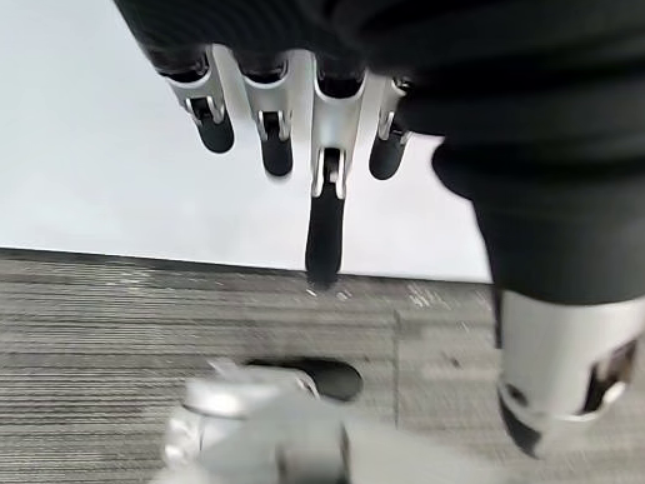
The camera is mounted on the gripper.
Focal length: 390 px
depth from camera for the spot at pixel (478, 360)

around 630 millimetres

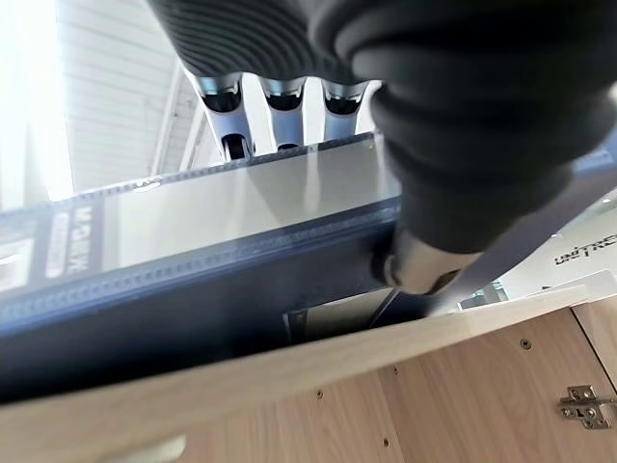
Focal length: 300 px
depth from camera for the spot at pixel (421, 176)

around 67 millimetres

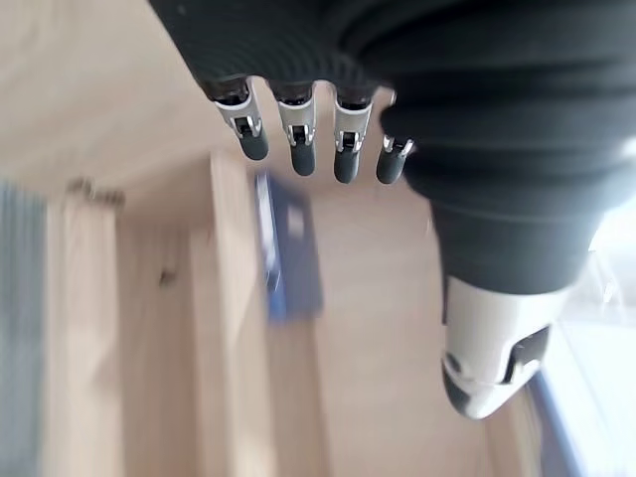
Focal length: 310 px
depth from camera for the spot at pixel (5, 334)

around 572 millimetres

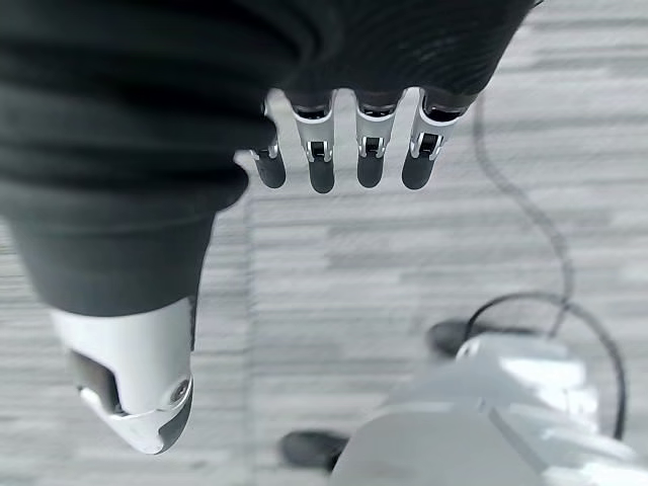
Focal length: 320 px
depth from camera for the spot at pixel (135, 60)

around 44 millimetres

